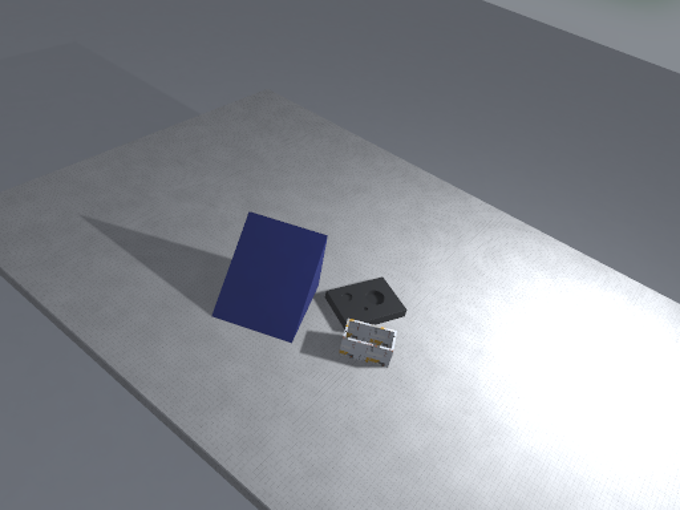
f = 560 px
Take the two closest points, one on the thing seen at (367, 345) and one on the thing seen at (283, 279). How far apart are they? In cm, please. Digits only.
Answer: 8.4
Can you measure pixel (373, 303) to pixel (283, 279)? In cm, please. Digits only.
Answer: 19.6
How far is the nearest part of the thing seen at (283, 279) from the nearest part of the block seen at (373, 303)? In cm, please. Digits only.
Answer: 2.2
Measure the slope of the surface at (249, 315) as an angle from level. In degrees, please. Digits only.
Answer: 40
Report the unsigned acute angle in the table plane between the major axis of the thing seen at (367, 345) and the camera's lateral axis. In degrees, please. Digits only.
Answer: 12
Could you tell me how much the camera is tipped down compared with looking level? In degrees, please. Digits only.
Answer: 41
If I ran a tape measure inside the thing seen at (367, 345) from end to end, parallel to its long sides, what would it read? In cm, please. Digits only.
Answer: 8.4
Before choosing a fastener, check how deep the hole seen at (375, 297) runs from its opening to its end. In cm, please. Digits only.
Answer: 1.2
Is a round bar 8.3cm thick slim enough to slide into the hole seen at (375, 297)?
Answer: No.
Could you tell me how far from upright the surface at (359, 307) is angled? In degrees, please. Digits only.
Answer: 88
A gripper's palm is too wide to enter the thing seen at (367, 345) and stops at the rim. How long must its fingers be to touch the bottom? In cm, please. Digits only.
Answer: 4.4
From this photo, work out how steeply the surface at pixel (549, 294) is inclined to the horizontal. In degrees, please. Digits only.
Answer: 0
